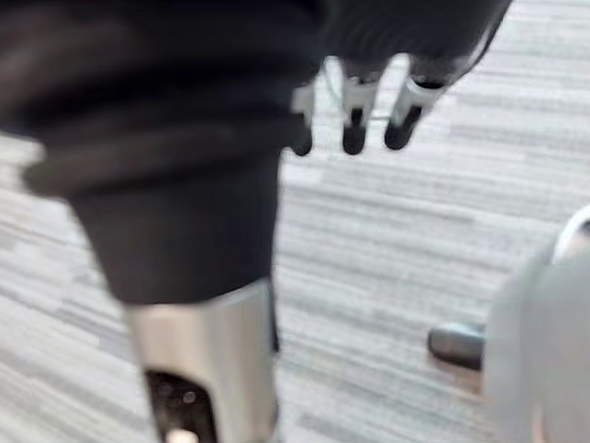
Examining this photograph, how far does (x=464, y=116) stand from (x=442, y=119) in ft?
0.118

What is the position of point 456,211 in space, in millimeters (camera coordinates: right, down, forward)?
(267, -17, 536)

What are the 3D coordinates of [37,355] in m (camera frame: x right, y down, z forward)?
(-0.569, 0.296, 0.728)

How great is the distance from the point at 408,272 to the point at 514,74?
0.399m

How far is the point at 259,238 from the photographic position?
51 mm

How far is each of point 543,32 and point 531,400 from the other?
651mm

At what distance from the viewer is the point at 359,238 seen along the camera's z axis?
1.902 feet

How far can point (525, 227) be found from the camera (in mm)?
493

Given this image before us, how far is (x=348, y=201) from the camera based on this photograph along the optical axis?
612mm

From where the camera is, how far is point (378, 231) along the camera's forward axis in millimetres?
571

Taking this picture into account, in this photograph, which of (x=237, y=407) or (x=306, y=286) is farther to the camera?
(x=306, y=286)

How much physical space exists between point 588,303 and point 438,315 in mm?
346

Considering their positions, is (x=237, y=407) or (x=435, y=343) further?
(x=435, y=343)

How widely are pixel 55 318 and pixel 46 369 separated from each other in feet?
0.353

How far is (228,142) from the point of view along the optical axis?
0.043 metres

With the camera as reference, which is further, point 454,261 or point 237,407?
point 454,261

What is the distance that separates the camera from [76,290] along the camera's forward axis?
29.49 inches

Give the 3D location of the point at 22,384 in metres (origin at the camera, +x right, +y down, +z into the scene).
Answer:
(-0.596, 0.357, 0.716)

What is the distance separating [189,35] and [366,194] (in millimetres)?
583

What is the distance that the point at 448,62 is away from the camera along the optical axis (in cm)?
9.3

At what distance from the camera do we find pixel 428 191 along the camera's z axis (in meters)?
0.563
